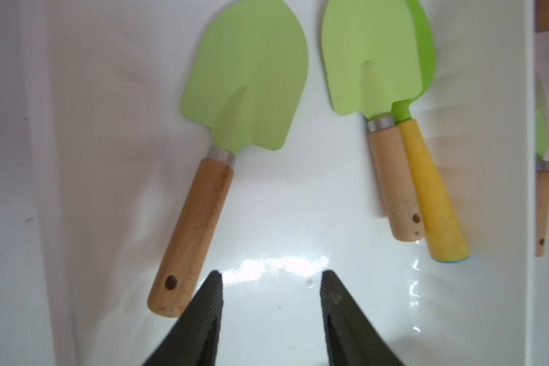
Input: From fingertips to the yellow-handled green shovel at (439, 201), what's the distance in centimeters? Roughly is fine.
Output: approx. 14 centimeters
Input: With 30 centimeters more along my pointing direction, would I still be short of the wooden-handled green shovel at (373, 56)?
Output: no
Input: How far are the fingers' ends from the lone green shovel at (221, 155) in centimeters? Roughly is fine.
Output: approx. 8 centimeters
